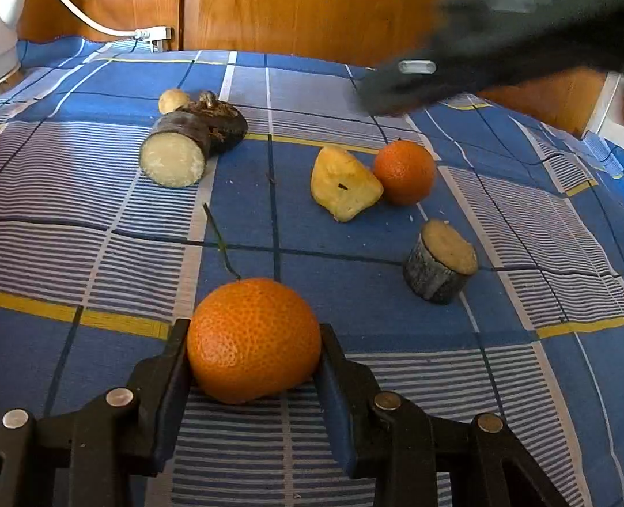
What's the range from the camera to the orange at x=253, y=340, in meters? 0.090
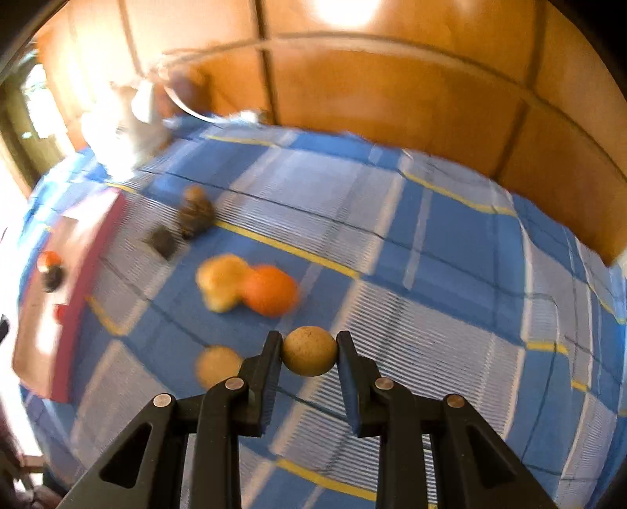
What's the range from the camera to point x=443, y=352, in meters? 0.157
